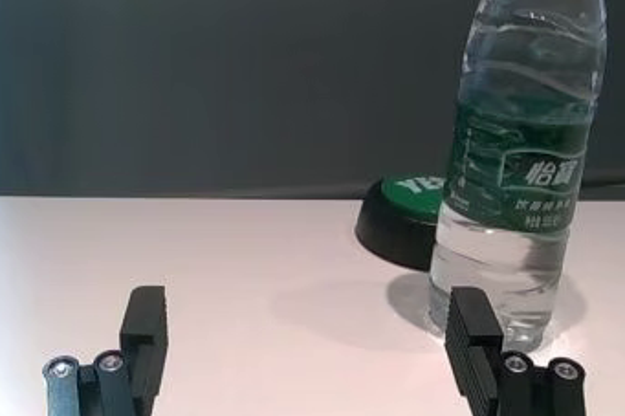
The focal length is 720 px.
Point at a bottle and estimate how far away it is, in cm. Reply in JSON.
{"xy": [536, 54], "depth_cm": 30.2}
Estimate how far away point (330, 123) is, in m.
1.079
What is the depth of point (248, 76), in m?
1.014
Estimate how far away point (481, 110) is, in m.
0.325
